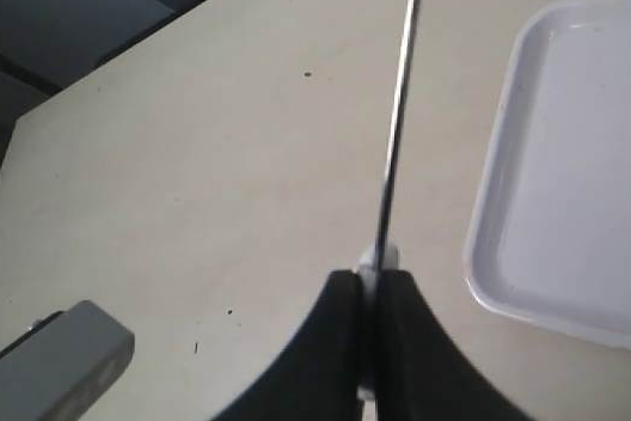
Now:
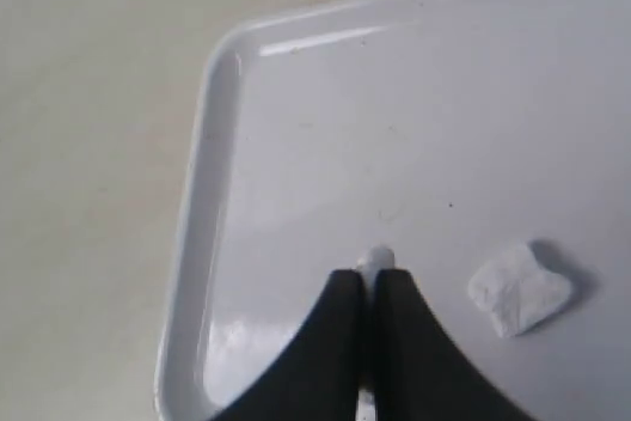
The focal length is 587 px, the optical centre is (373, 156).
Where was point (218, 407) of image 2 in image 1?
[510, 280]
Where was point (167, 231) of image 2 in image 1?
[473, 156]
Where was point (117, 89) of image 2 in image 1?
[432, 50]
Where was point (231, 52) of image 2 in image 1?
[541, 25]
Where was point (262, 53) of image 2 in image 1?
[570, 27]
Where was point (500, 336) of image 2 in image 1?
out of view
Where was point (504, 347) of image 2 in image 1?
out of view
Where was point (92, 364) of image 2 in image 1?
[405, 243]
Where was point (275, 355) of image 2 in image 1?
[566, 251]
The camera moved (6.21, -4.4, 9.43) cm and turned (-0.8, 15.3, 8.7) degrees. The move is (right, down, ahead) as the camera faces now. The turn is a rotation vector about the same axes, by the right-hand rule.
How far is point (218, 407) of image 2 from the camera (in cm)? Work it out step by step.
In image 1: (510, 280)
Lens distortion: small
With the camera's turn undone = (510, 280) rotated by (0.8, -15.3, -8.7) degrees = (367, 258)
Parallax in x = 367 - 218 = 149 px
Pixels from centre = 367 - 373 = -6 px
Depth = (focal length × move right - pixels from centre × move ahead) / parallax = (587 × 6.21 - (-6) × 9.43) / 149 = (3645.27 - (-56.58)) / 149 = 3701.85 / 149 = 24.8 cm
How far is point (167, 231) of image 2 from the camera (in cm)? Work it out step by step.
In image 1: (473, 156)
Lens distortion: small
With the camera's turn undone = (473, 156) rotated by (0.8, -15.3, -8.7) degrees = (314, 145)
Parallax in x = 314 - 167 = 147 px
Pixels from centre = 314 - 373 = -59 px
Depth = (focal length × move right - pixels from centre × move ahead) / parallax = (587 × 6.21 - (-59) × 9.43) / 147 = (3645.27 - (-556.37)) / 147 = 4201.64 / 147 = 28.6 cm
